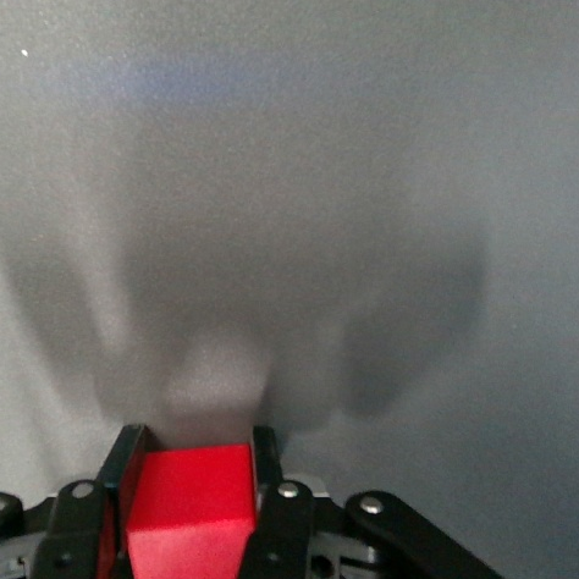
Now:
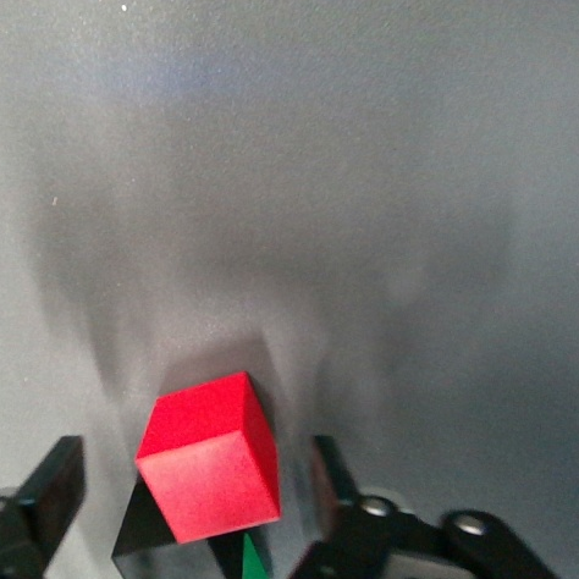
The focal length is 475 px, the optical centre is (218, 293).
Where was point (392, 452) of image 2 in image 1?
hidden
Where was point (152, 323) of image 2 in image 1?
[66, 387]
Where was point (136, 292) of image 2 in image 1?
[48, 354]
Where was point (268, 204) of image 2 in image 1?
[188, 263]
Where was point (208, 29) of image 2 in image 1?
[117, 78]
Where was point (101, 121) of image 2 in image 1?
[4, 173]
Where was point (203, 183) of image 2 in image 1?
[117, 240]
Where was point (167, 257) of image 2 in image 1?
[81, 317]
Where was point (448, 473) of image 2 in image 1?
hidden
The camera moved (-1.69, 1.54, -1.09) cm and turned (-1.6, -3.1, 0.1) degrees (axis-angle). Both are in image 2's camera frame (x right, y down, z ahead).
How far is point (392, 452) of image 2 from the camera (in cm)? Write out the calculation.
In image 1: hidden, so can't triangulate
Depth ≈ 17.5 cm
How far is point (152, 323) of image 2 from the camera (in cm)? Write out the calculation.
In image 1: (66, 387)
Lens distortion: small
Corrected for the turn = (66, 387) rotated by (1.6, 3.1, -0.1) degrees = (95, 372)
Disparity in x = 95 - 152 = -57 px
Pixels from centre = 95 - 218 = -123 px
Depth = (focal length · move right - pixels from centre · move ahead) / disparity = (475 · (-1.69) - (-123) · (-1.09)) / (-57) = (-802.75 - 134.07) / (-57) = -936.82 / (-57) = 16.4 cm
